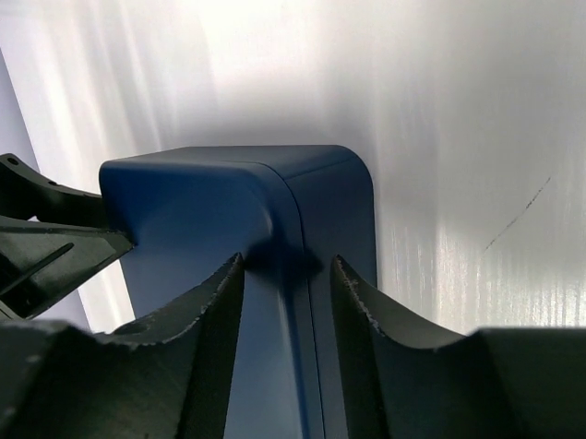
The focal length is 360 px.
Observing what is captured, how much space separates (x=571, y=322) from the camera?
130mm

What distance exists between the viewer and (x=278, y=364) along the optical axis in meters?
0.152

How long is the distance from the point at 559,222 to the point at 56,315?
2.816ft

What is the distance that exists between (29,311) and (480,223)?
25.8 centimetres

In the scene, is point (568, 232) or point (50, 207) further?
point (50, 207)

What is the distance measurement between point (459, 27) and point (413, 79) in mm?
24

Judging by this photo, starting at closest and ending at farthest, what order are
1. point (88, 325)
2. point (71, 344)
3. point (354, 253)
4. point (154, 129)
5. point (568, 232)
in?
1. point (71, 344)
2. point (568, 232)
3. point (354, 253)
4. point (154, 129)
5. point (88, 325)

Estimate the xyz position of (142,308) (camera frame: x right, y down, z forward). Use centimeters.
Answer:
(-10.7, 6.3, 25.6)

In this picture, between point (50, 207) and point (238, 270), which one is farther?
point (50, 207)

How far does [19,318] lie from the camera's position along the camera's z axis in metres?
0.216

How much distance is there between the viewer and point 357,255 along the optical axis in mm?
169

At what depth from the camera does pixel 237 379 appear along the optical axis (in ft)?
0.592

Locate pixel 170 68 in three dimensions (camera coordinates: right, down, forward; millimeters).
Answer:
(-90, -111, 264)

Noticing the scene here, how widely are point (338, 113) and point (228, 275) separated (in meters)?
0.099

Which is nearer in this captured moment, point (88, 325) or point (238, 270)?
point (238, 270)

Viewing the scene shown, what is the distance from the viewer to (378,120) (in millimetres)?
161

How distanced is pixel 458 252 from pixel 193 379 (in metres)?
0.123

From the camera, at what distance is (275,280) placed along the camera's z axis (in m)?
0.139

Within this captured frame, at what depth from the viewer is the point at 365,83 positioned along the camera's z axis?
160 mm

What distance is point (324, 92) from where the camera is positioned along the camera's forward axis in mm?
176

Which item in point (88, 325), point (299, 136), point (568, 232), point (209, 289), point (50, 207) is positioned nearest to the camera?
point (209, 289)

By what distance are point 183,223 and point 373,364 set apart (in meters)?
0.134

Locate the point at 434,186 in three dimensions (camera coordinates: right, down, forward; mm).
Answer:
(59, -14, 152)
